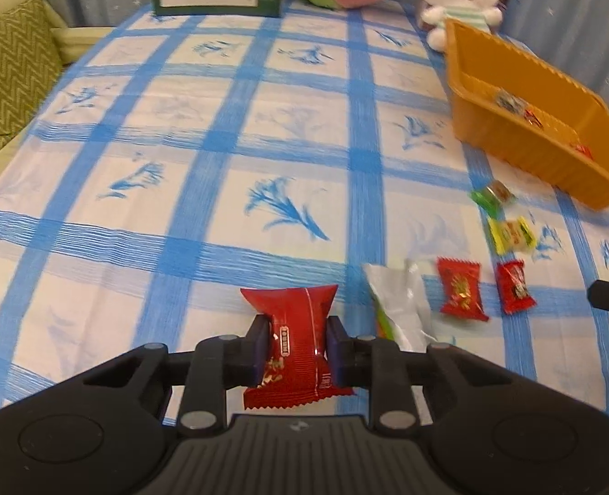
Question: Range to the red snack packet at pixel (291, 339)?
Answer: 14.1 centimeters

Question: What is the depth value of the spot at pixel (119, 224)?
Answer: 21.6 centimeters

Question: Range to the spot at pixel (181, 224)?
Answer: 22.2 centimeters

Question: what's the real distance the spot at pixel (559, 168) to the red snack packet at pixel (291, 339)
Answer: 31.2 centimeters

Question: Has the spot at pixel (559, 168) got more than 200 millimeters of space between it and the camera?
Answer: Yes

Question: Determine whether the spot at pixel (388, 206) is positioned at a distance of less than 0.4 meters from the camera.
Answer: Yes

